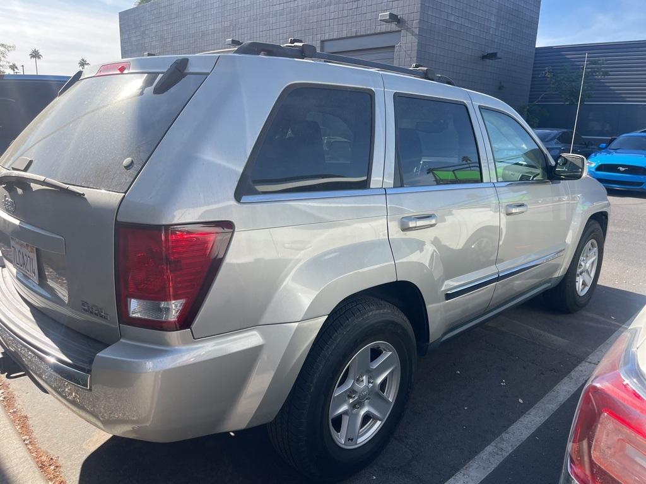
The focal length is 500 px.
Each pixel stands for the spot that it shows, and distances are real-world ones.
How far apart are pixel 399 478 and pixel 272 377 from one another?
101cm

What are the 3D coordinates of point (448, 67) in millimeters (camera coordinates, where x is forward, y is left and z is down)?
(14984, -3792, -5274)

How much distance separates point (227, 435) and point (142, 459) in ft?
1.50

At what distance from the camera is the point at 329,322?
225 centimetres

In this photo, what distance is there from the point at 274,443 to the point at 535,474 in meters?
1.37

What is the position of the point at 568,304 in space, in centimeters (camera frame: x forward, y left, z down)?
(455, -225, 57)

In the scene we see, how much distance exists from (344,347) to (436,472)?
913mm

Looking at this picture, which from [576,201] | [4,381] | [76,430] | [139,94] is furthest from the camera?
[576,201]

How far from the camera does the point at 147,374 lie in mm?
1752

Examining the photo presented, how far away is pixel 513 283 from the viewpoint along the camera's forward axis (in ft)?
11.8

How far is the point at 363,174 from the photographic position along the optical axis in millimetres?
2443

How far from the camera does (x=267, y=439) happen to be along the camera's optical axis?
2.78 meters

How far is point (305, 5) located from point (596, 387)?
16706mm

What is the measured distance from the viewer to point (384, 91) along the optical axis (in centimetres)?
263

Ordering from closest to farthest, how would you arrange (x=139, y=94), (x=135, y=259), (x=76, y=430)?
(x=135, y=259), (x=139, y=94), (x=76, y=430)

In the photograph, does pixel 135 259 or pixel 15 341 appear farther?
pixel 15 341

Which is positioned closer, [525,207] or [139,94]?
[139,94]

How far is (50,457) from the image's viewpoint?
258 centimetres

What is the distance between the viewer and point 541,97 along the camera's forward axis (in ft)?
66.1

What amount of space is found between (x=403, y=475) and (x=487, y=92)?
16.2 m

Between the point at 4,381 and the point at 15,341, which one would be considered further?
the point at 4,381

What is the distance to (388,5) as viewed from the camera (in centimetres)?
1388

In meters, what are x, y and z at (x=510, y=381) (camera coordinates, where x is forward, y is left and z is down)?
(3.47, -1.31, 0.98)
